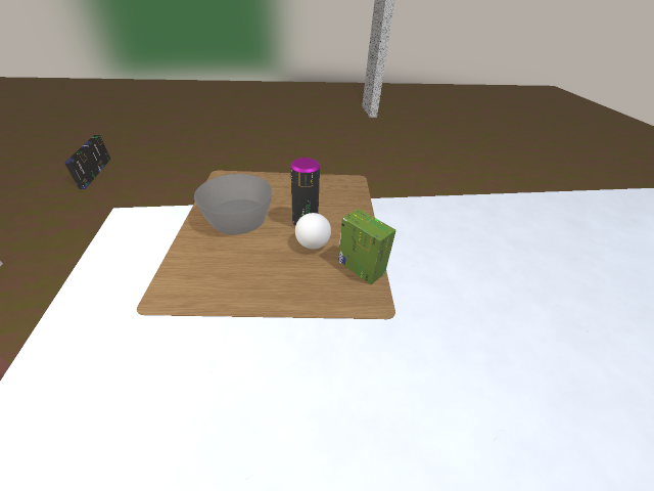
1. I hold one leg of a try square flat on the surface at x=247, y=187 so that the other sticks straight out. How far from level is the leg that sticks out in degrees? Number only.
17
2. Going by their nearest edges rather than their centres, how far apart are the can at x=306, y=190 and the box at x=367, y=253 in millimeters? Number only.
99
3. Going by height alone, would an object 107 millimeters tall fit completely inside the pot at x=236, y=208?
no
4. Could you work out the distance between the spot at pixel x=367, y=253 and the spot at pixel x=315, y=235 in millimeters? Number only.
102
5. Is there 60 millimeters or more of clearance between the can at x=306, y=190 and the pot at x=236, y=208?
no
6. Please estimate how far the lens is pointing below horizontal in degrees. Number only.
42
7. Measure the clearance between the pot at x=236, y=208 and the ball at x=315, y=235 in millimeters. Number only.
72
